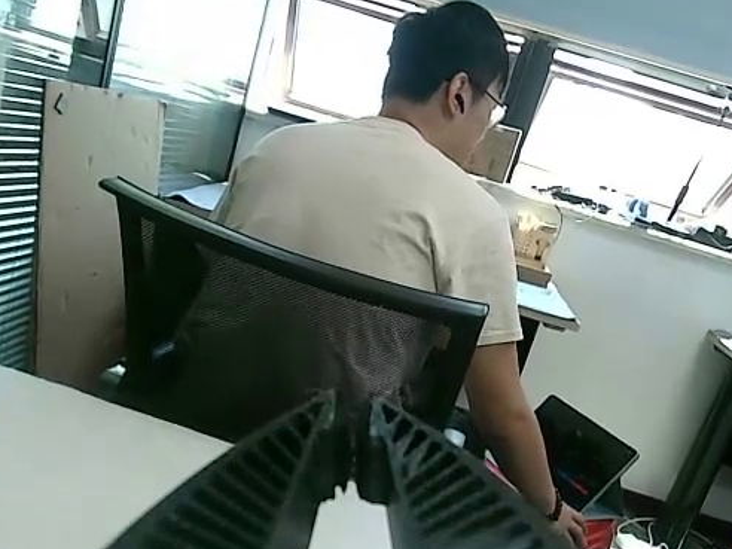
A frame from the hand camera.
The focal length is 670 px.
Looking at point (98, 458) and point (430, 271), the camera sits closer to point (98, 458).
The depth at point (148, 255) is 899 millimeters.
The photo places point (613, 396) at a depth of 2590 millimeters.
